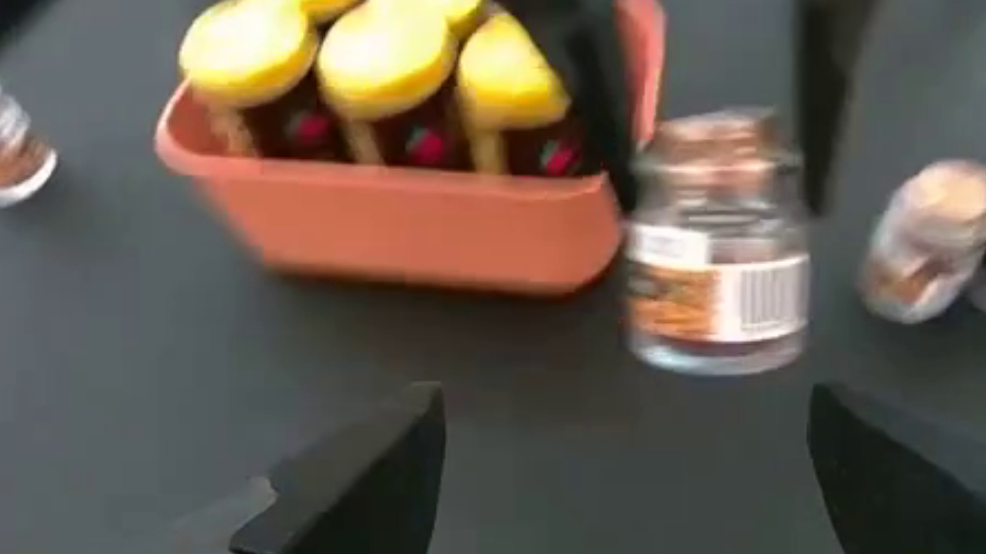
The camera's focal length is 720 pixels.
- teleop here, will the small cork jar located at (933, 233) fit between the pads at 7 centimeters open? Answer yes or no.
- yes
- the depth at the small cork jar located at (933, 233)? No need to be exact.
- 0.28 meters
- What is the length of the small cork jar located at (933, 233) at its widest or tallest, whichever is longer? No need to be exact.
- 0.07 meters
